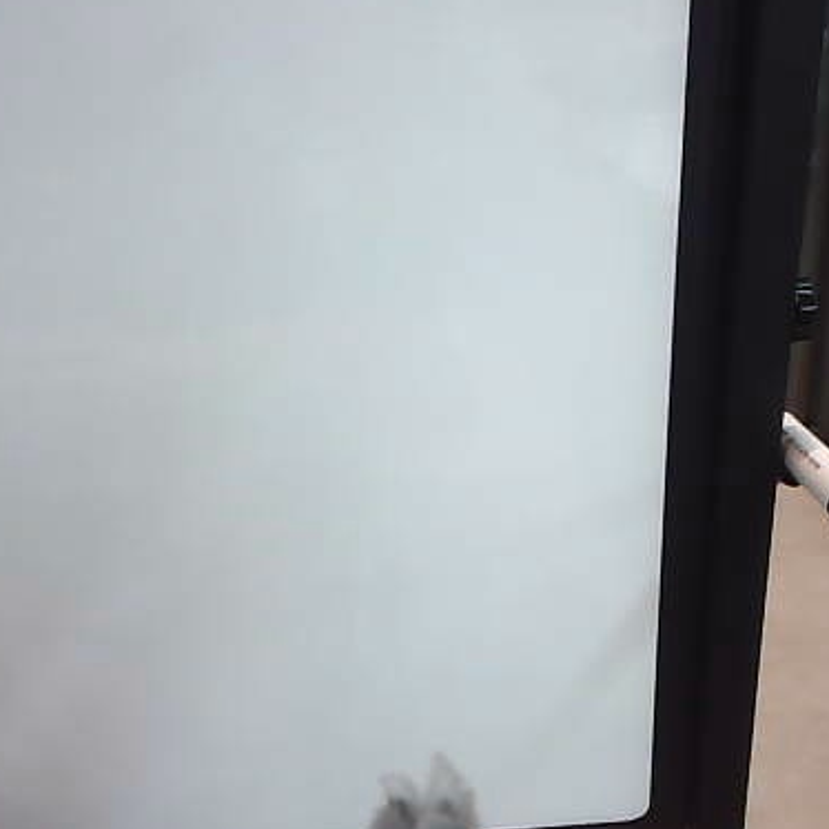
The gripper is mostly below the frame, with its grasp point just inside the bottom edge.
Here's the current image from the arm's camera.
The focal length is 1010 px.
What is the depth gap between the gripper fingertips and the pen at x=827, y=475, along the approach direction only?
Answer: ~20.0 centimetres
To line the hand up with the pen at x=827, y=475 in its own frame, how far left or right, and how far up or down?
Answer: 10.2 centimetres right; 9.5 centimetres down
